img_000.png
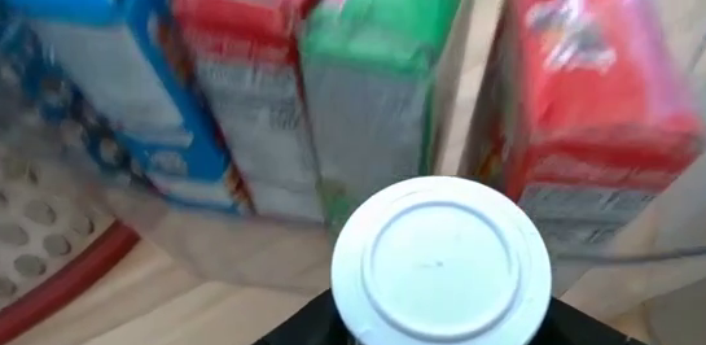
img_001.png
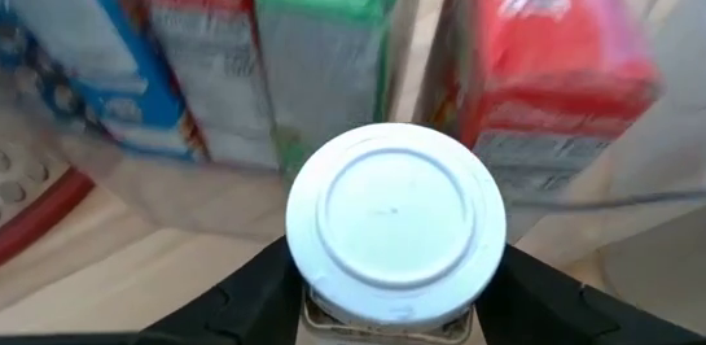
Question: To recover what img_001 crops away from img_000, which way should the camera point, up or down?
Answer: up

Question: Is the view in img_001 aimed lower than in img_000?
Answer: yes

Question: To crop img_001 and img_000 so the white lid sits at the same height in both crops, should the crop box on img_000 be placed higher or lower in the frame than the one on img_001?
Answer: lower

